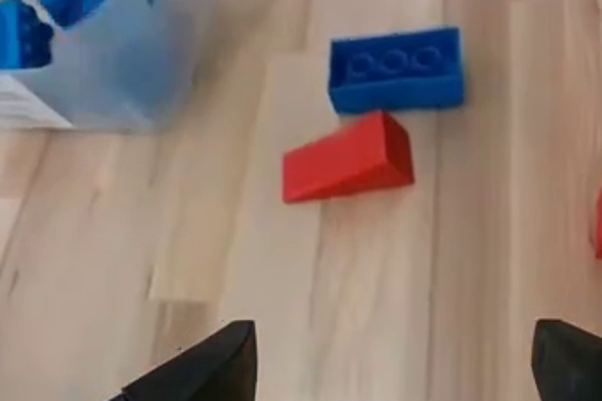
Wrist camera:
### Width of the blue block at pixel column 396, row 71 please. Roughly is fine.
4 cm

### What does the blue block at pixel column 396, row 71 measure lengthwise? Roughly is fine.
6 cm

